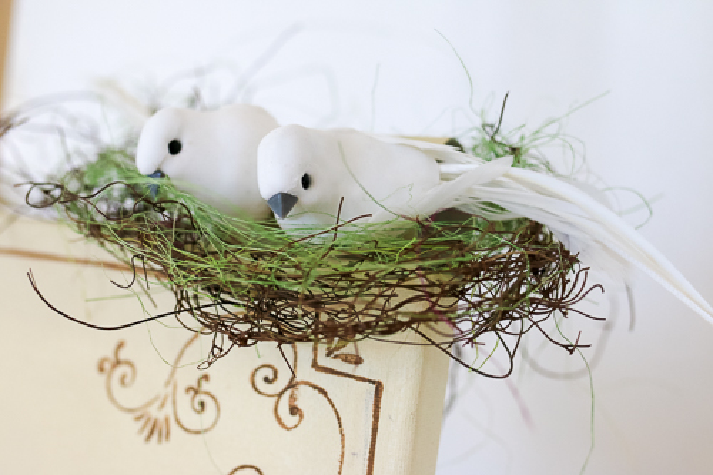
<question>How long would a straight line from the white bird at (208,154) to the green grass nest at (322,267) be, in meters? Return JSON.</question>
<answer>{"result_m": 0.043}</answer>
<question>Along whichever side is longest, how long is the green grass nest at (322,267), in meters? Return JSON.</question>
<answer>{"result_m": 0.129}</answer>
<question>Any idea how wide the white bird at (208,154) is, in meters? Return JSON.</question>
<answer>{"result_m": 0.030}</answer>
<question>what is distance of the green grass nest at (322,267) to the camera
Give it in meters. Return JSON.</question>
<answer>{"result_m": 0.200}</answer>
